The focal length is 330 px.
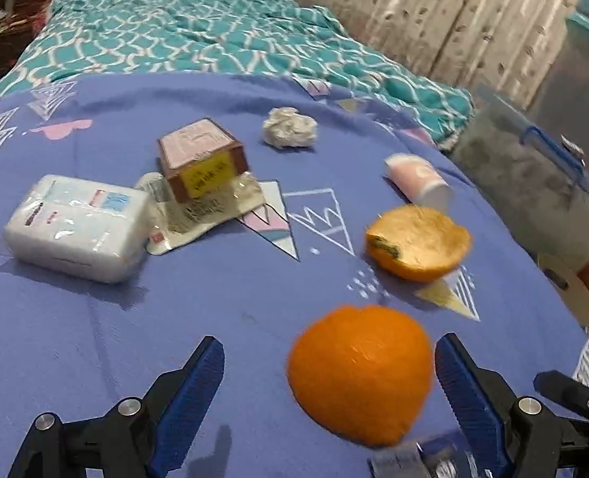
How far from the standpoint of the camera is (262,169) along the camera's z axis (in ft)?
1.134

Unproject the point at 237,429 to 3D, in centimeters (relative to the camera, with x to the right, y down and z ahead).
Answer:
(-3.2, 9.8, 14.9)

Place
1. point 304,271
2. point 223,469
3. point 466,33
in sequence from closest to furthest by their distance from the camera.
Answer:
point 223,469
point 304,271
point 466,33

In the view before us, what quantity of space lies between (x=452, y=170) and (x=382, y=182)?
0.188 metres

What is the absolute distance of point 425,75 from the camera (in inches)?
50.68

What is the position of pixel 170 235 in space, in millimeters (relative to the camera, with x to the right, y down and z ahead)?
(-92, -3, 230)

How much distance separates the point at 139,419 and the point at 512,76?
4.777ft

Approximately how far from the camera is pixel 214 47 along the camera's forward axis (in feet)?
2.390

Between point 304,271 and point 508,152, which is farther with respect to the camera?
point 508,152

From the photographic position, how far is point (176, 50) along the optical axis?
68.1cm

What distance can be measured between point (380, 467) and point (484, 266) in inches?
11.40

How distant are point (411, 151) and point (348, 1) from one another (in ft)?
4.842

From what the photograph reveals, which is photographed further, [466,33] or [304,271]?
[466,33]

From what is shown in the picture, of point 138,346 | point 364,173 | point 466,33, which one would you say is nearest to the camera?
point 138,346

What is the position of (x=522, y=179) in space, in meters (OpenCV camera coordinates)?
(0.463, -0.132, 0.547)

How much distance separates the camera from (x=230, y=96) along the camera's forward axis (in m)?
0.434

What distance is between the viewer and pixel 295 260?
25.7cm

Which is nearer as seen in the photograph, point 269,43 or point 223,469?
point 223,469

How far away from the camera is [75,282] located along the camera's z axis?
0.575ft

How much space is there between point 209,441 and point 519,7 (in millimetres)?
1549

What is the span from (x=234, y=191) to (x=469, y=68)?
1337mm

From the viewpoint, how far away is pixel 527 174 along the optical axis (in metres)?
0.533

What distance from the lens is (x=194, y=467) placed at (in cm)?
12.6
